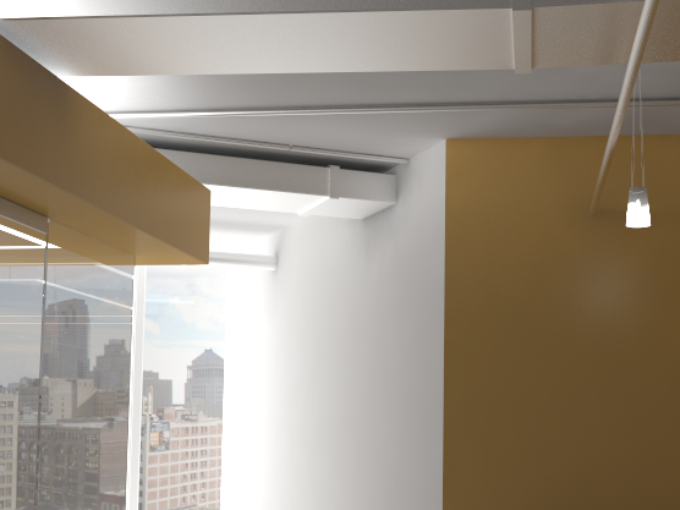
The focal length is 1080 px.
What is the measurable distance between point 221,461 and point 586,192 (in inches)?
363

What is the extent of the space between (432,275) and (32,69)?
4678 millimetres

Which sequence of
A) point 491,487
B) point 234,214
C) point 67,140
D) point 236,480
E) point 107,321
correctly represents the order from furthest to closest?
point 236,480 > point 234,214 > point 491,487 > point 107,321 > point 67,140

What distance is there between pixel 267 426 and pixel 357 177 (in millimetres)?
5225

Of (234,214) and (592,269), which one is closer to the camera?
(592,269)

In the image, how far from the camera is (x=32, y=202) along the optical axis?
7431mm

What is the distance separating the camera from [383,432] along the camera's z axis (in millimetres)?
11099

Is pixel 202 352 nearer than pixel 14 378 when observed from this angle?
No

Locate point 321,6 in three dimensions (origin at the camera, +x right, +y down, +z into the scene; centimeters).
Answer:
(-10, -133, 593)

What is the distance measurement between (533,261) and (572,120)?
1.32 m

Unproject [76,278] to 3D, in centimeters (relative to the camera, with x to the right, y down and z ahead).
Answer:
(-201, 18, 842)

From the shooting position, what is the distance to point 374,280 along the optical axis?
1163cm

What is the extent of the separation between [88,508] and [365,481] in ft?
12.2

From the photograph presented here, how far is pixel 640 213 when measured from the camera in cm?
764

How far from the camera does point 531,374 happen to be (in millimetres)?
9709

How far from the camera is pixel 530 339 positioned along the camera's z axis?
384 inches

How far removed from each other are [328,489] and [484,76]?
19.6 ft

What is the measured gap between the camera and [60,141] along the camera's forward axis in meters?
7.03

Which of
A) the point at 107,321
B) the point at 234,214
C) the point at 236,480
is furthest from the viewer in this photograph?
the point at 236,480

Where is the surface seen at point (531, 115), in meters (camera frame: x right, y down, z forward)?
(1.65, -1.20, 9.37)

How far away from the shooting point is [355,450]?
1181 centimetres

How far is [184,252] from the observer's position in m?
9.44
